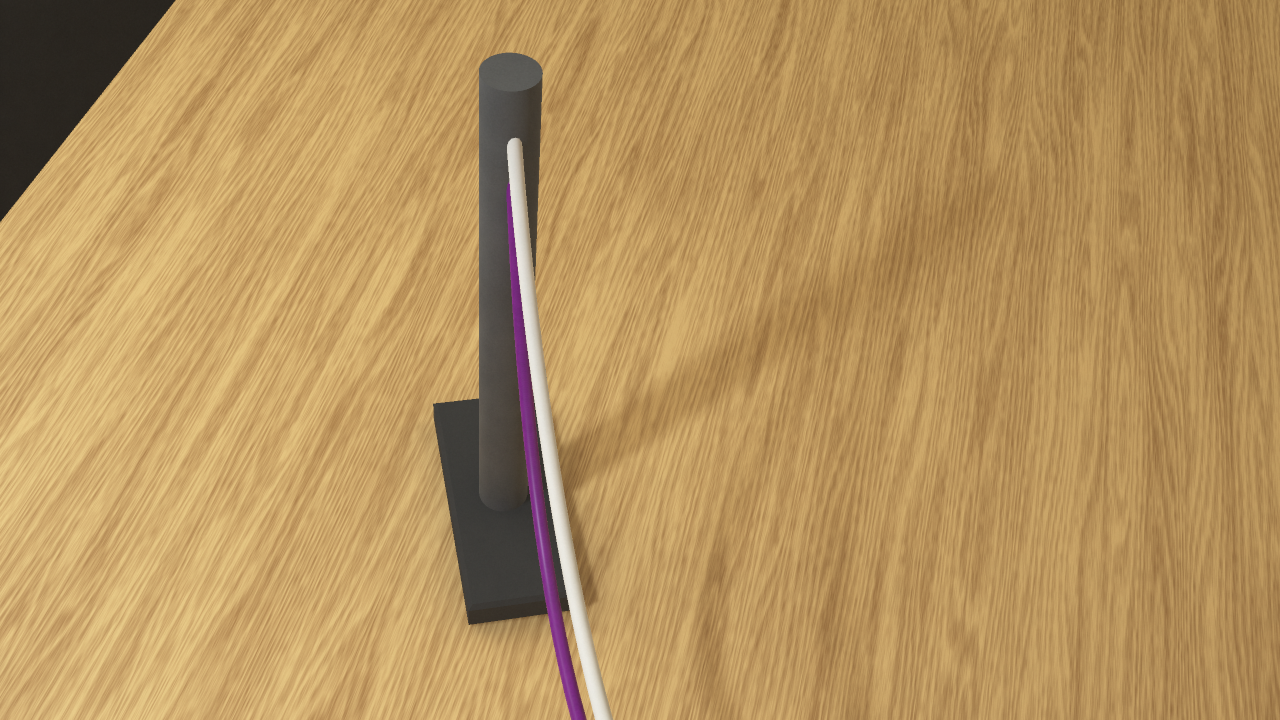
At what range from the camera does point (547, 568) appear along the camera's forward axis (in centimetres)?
59.4

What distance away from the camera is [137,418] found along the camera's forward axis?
0.76m

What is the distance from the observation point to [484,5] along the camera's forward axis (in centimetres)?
101.4

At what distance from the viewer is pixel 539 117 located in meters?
0.56

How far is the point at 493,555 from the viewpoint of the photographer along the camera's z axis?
0.70 m

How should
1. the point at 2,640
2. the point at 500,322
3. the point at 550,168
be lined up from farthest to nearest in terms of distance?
the point at 550,168, the point at 2,640, the point at 500,322

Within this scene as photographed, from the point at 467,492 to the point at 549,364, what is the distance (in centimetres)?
10.5

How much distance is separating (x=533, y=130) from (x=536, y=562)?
22.5 centimetres

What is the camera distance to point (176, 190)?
34.25 inches

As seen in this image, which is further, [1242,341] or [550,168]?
[550,168]

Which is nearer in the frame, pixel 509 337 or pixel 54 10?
pixel 509 337

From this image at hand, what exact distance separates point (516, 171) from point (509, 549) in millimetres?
212

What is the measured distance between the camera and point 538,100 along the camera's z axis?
550mm

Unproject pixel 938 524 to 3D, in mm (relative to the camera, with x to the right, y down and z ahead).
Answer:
(145, 80, 750)

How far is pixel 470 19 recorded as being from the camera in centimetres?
100.2

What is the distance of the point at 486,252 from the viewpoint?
23.61 inches

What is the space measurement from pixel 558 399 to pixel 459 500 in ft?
0.30

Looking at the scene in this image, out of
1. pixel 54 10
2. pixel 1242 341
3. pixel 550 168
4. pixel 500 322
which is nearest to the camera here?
pixel 500 322

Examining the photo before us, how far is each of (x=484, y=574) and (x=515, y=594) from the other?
18mm

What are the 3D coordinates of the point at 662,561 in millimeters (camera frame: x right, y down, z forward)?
(11, 94, 722)

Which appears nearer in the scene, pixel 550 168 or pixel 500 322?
pixel 500 322

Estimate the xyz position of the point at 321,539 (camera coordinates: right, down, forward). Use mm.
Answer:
(-148, 83, 716)

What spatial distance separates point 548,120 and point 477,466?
284 mm
